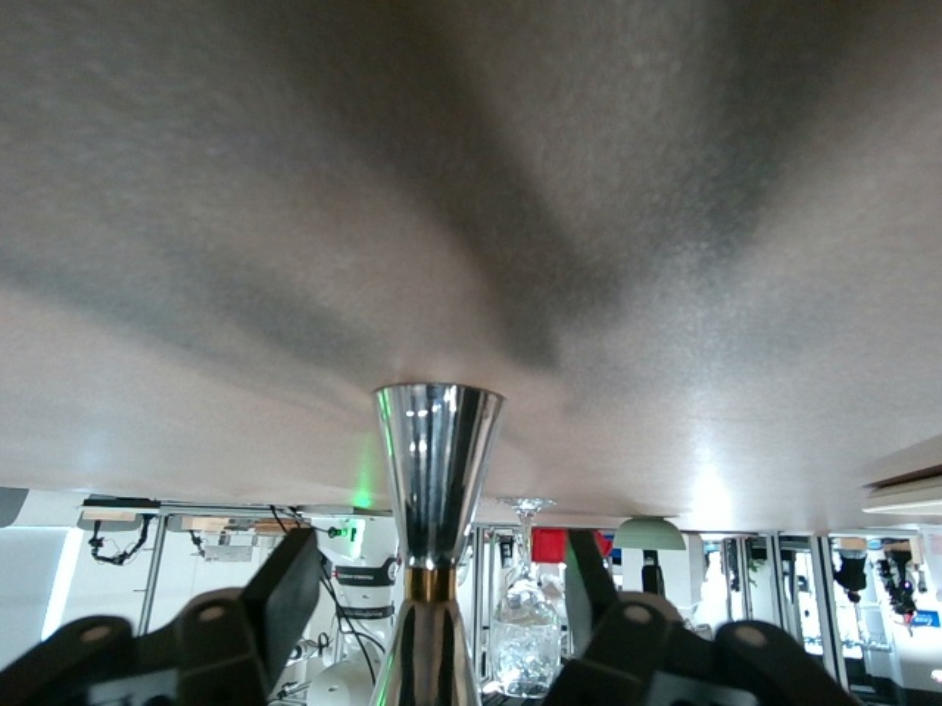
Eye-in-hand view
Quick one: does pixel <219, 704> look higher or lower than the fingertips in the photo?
lower
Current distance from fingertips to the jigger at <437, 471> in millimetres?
31 millimeters
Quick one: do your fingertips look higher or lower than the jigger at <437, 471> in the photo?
lower
